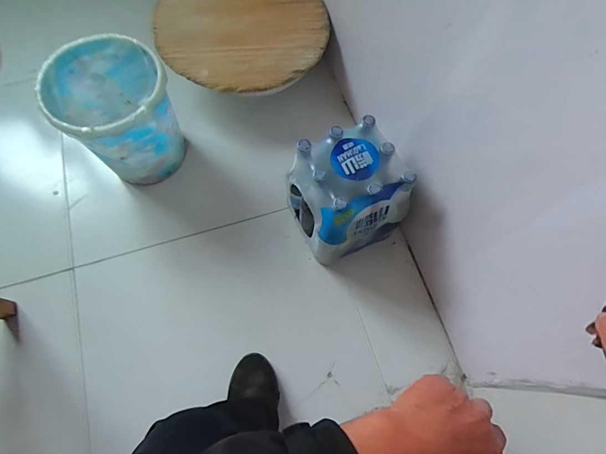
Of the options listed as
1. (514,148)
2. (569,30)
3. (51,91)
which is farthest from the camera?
(514,148)

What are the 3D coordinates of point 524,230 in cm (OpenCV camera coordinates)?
(58.8, 1.0, 97.9)

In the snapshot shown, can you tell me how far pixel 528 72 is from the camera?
0.907 m

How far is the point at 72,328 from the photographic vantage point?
77.6 centimetres

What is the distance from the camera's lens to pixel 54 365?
771mm

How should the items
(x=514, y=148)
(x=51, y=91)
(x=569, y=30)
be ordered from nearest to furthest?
(x=51, y=91)
(x=569, y=30)
(x=514, y=148)

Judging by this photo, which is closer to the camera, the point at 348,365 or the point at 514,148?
the point at 348,365

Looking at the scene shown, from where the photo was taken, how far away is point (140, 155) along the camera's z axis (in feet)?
2.671

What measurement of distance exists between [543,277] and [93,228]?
1163 millimetres

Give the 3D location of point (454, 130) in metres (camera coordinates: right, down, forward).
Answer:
(0.416, -0.264, 1.012)

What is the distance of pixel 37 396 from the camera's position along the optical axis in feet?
2.479

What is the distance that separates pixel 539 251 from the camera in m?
0.951

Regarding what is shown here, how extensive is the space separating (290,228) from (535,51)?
2.388ft

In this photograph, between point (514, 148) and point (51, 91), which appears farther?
point (514, 148)

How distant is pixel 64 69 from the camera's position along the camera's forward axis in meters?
0.740

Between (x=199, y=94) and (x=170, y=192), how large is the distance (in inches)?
10.92

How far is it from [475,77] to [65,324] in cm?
113.0

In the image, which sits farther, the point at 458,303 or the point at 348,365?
the point at 458,303

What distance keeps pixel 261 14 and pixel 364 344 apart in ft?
2.821

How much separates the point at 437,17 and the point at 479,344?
85.1 centimetres

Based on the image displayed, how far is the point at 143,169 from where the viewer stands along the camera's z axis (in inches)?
34.66

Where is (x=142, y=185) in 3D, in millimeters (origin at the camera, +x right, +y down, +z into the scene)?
(-405, -105, 927)

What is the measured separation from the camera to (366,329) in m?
0.839
